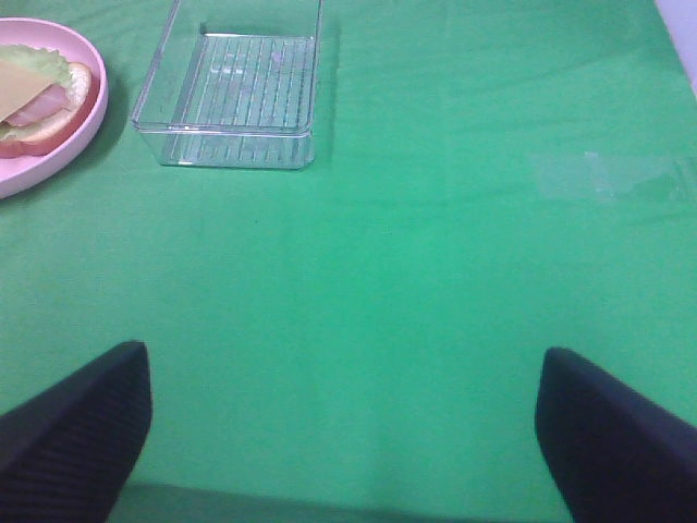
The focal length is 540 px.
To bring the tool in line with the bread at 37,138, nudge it left.
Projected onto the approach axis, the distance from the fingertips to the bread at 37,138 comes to 322 mm.
